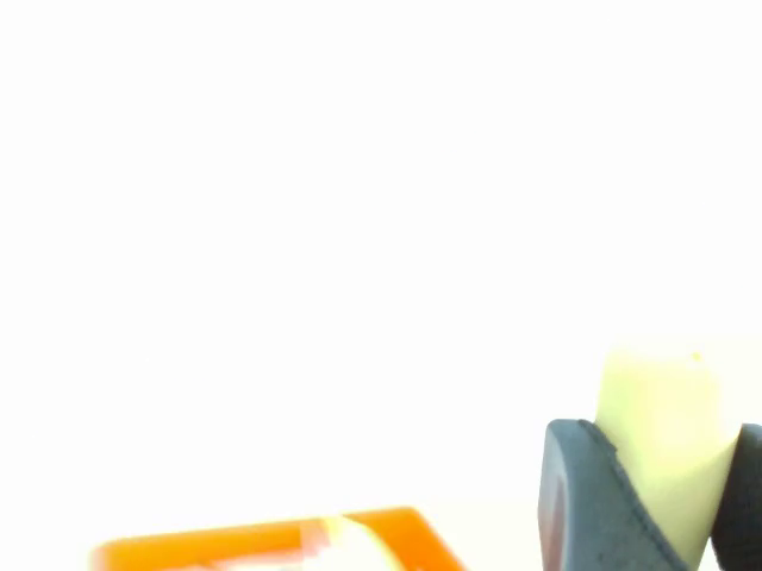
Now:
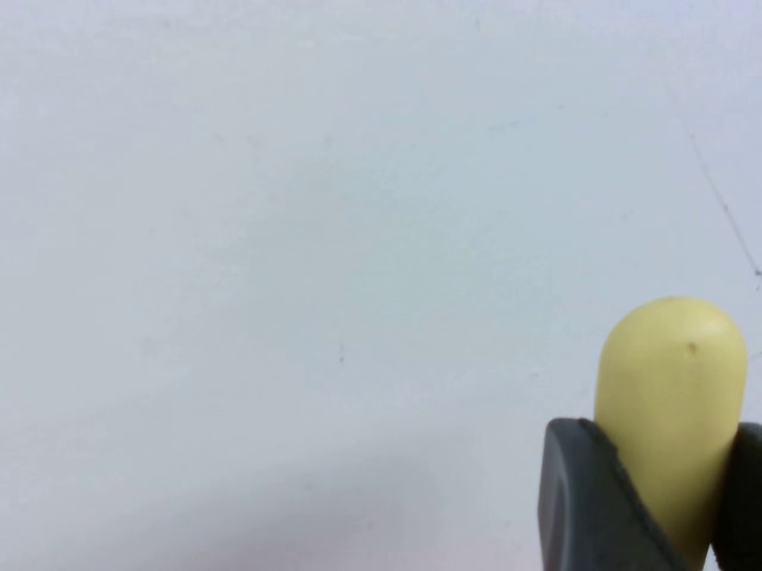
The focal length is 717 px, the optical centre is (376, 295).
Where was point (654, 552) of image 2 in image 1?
on the gripper
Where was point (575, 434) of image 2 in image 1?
on the gripper
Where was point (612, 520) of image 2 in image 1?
on the gripper
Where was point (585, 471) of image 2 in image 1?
on the gripper
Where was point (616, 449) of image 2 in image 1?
on the gripper
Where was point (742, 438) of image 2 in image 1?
on the gripper
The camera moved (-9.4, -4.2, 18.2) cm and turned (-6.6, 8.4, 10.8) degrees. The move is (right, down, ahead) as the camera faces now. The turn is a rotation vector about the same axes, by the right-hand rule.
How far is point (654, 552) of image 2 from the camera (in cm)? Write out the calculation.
Match in image 1: it moves with the camera, so can't triangulate
Depth ≈ 7.5 cm
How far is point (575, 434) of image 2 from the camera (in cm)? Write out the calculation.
Match in image 1: it moves with the camera, so can't triangulate
Depth ≈ 10.4 cm
